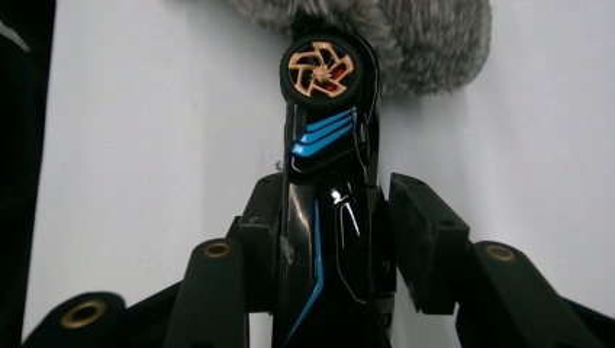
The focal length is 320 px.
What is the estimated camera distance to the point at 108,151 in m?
0.141

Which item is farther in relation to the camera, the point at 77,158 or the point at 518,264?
the point at 77,158

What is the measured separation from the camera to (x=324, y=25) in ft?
0.277

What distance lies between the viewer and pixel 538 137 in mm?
153

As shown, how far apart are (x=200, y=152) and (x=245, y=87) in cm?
3.8

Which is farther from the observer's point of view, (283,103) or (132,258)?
(283,103)

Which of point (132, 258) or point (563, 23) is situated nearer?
point (132, 258)

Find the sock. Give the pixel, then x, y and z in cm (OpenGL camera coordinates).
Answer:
(424, 36), at (4.3, 5.0, -11.4)

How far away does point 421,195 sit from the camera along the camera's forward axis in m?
0.082

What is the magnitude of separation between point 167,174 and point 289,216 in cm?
8.8

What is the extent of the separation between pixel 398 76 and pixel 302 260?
8.6cm

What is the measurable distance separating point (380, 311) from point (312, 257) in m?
0.022

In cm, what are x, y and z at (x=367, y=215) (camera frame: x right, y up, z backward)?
(1.5, -1.0, -7.6)

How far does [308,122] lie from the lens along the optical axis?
7.7 centimetres

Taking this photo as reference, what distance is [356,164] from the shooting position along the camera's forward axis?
3.03 inches

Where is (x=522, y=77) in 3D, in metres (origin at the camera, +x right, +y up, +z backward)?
(0.111, 0.050, -0.161)

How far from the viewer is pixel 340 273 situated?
0.072m

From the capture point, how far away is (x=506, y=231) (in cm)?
14.1

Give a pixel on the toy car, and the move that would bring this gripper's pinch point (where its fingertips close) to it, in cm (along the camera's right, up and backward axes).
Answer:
[327, 181], offset (-0.4, 0.5, 3.7)
